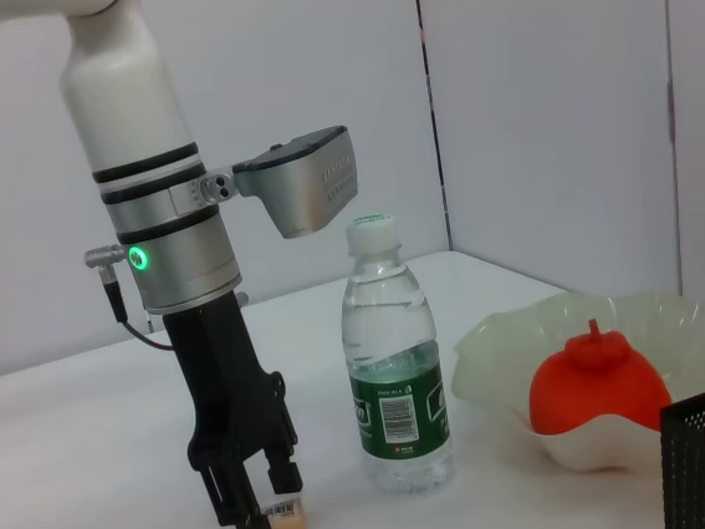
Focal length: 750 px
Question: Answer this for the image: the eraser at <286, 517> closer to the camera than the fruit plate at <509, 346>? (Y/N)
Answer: Y

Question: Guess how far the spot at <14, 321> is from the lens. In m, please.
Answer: Approximately 0.849 m

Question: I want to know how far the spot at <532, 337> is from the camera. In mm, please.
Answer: Approximately 596 mm

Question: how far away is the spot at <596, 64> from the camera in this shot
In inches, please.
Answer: Approximately 26.1 in

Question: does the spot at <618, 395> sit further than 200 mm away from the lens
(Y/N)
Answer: Y

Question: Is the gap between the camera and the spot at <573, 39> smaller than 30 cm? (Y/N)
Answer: N

